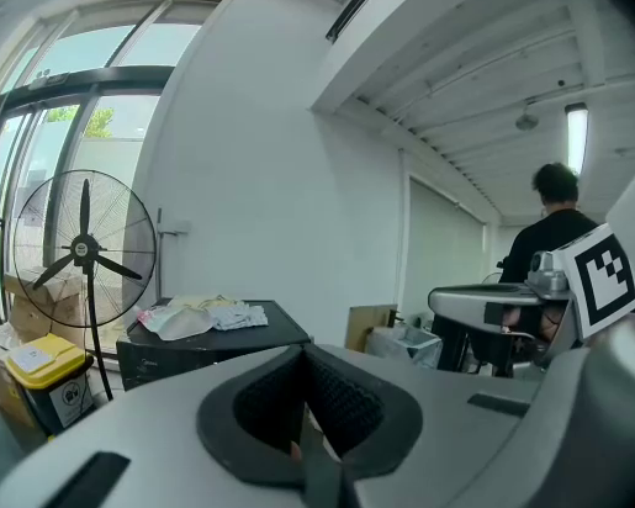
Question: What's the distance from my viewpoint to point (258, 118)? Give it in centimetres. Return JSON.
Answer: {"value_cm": 114}

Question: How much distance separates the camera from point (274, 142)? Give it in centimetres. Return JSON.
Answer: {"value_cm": 121}

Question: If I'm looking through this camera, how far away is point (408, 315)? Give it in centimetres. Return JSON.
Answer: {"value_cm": 235}

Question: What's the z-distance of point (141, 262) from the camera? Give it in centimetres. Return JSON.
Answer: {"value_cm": 72}

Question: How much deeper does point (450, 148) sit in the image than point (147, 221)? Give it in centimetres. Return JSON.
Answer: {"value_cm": 136}

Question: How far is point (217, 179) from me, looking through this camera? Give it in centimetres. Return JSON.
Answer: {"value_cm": 103}

